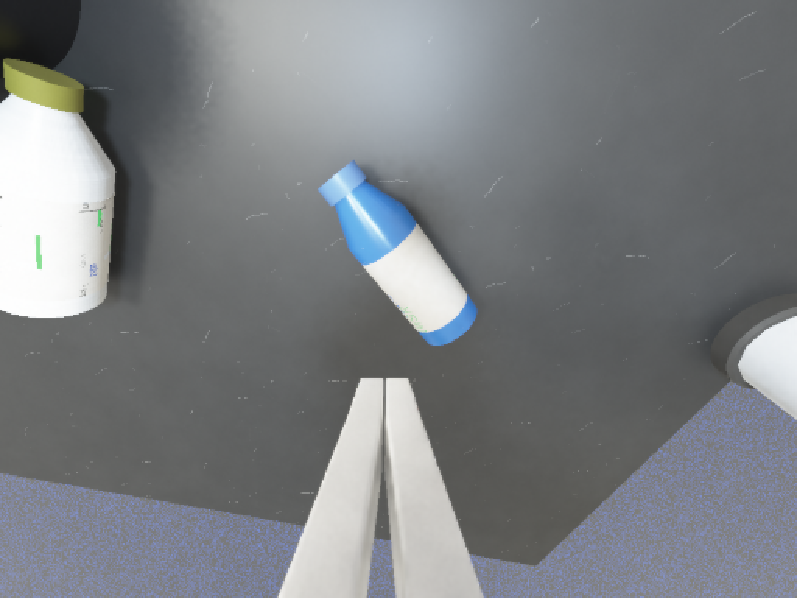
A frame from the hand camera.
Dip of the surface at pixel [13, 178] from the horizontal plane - 17°
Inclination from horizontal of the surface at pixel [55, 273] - 45°
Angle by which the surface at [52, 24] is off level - 89°
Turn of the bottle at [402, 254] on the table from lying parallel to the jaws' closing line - 52°
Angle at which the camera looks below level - 61°
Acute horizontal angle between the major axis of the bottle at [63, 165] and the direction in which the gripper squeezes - 65°
